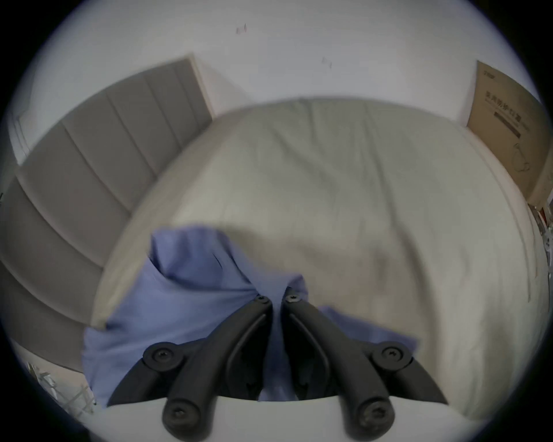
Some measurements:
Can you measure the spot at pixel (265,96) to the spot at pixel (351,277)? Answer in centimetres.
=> 83.2
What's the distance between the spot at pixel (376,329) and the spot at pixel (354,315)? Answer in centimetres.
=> 3.0
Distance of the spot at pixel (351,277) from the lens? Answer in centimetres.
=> 16.9
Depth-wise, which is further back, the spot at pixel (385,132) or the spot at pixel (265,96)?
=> spot at pixel (265,96)
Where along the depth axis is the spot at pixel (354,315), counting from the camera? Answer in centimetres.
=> 14.4
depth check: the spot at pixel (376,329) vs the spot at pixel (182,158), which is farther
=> spot at pixel (182,158)
